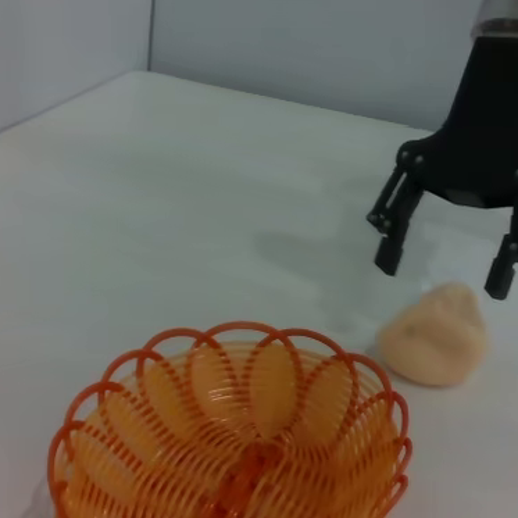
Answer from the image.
grip width for the pastry (inches): 2.3
lens-to-pastry distance (inches): 18.7
